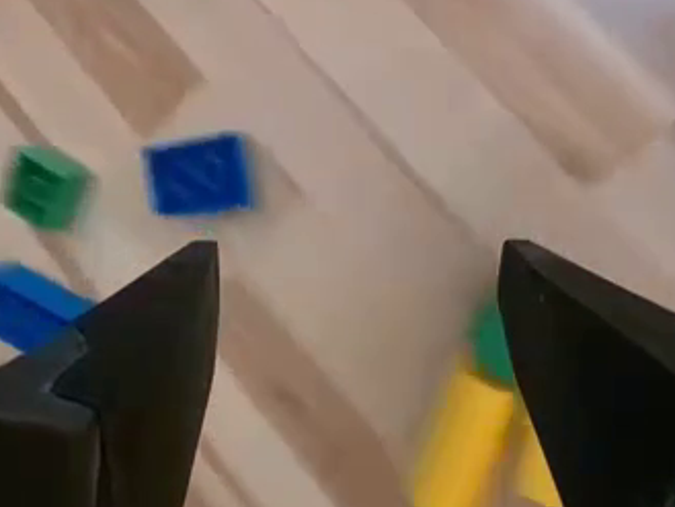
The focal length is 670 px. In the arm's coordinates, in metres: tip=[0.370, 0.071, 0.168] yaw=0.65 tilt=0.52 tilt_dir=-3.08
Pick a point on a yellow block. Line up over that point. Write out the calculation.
Yellow block: pixel (464, 438)
Where the gripper would land: (503, 175)
Offset right in the image: about -0.008 m
Offset up in the image: about -0.098 m
Image right, in the arm's axes = (cos(yaw), sin(yaw)) = (cos(0.65), sin(0.65)) = (0.796, 0.605)
Image up, in the arm's axes = (-sin(yaw), cos(yaw)) = (-0.605, 0.796)
Move = offset right * image right + offset up * image up = -0.008 * (0.796, 0.605) + (-0.098) * (-0.605, 0.796) = (0.053, -0.083) m
New position = tip + move = (0.370, 0.071) + (0.053, -0.083) = (0.423, -0.012) m
Length of the move = sqrt(0.053^2 + (-0.083)^2) = 0.098 m
Lined up already (within 0.02 m)? 0.098 >= 0.02, so no
